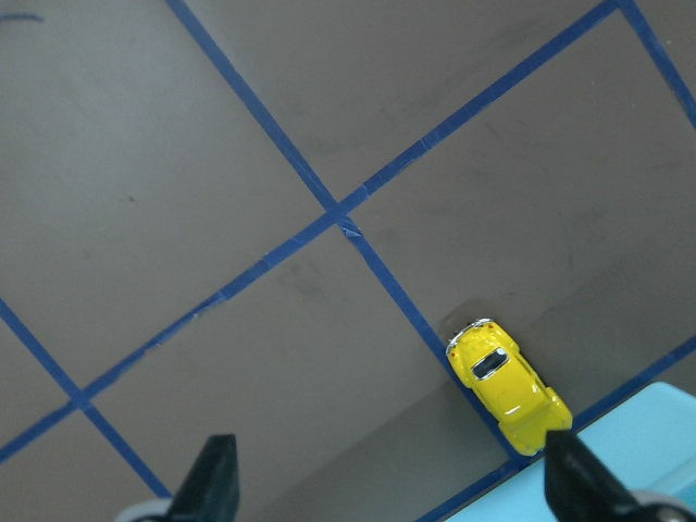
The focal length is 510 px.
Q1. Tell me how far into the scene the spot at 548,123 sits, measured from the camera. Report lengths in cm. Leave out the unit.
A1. 34.6

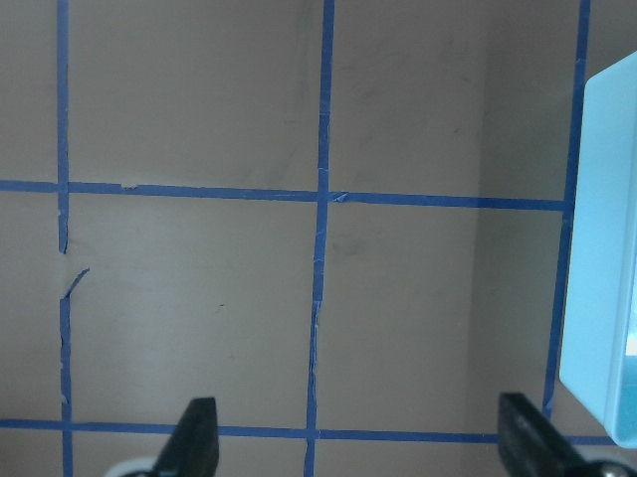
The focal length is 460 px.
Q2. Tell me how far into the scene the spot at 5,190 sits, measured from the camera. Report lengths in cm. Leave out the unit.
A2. 43.8

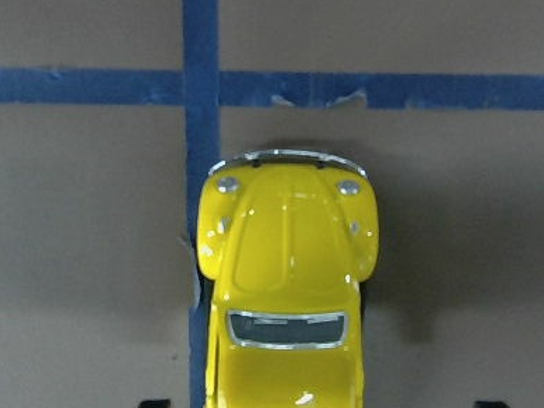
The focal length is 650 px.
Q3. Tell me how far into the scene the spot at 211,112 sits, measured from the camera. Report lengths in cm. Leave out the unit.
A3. 18.4

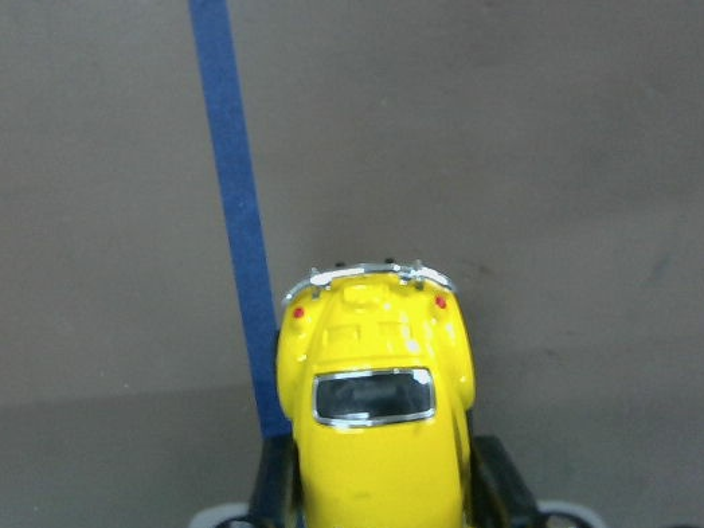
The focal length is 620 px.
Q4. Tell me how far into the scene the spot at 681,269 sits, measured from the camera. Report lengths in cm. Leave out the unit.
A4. 17.6

